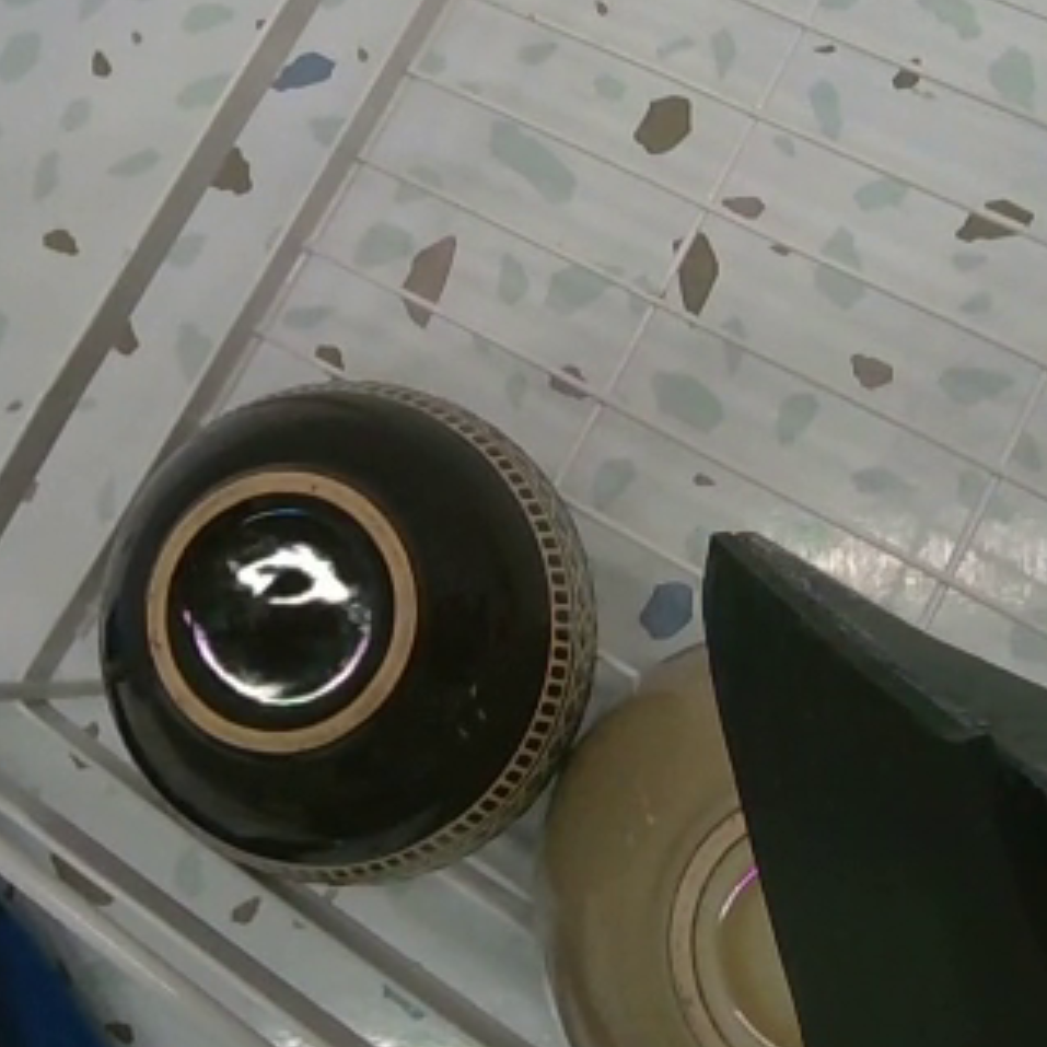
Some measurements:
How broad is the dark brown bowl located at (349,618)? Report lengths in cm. 10.1
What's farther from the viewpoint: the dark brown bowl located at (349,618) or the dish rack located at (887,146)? dish rack
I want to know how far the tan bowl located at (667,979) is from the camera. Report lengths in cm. 21.3
